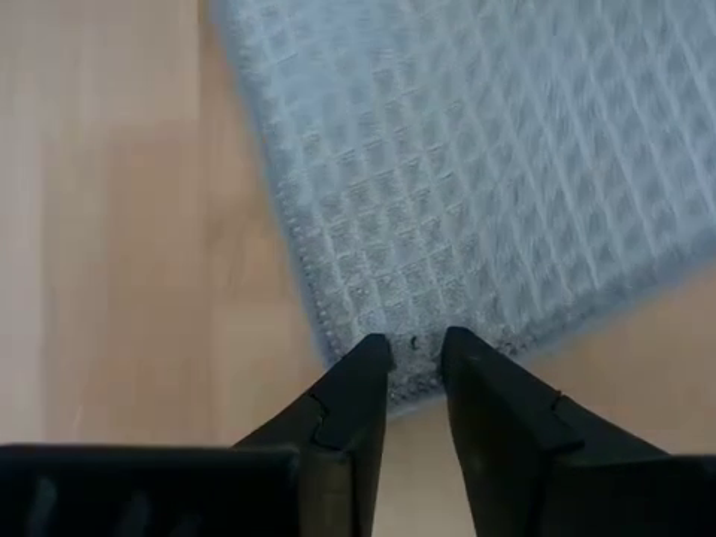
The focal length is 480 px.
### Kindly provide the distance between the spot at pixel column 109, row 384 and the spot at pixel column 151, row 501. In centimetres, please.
9.4 cm.

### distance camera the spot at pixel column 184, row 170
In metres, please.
0.116 m.

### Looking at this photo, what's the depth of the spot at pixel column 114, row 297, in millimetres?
117 mm.

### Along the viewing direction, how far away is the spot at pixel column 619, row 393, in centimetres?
10.4 cm.

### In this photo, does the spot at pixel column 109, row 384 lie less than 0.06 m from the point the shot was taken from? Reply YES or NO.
NO.

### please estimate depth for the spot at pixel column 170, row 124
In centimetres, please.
11.5 cm.

